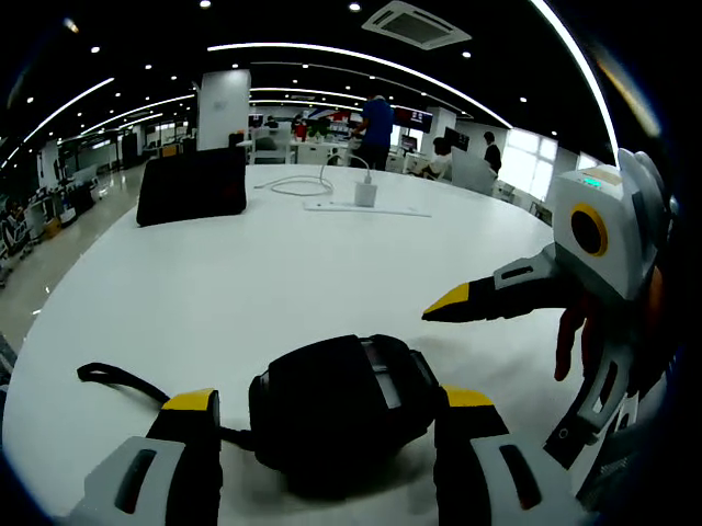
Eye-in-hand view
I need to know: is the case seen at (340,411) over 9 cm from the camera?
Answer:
Nope.
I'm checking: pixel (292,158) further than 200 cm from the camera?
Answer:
Yep.
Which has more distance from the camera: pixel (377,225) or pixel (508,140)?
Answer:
Pixel (508,140).
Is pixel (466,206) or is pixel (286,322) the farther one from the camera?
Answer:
Pixel (466,206).
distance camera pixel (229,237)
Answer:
Around 32.0 cm.
